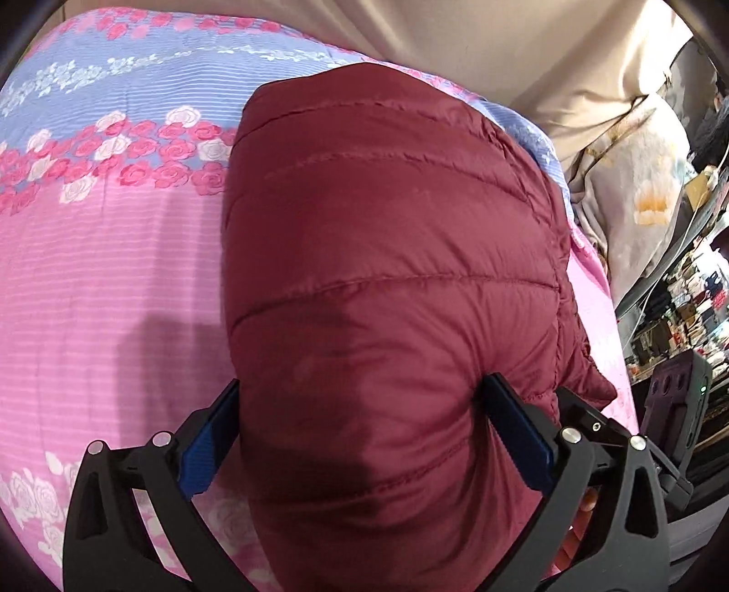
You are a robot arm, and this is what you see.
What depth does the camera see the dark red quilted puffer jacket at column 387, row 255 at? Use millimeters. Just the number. 91
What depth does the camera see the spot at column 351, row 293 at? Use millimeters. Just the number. 85
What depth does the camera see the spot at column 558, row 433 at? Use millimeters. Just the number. 63
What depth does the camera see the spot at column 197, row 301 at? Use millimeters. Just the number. 135
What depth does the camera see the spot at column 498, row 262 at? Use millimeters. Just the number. 109
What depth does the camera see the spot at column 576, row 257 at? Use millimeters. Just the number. 453
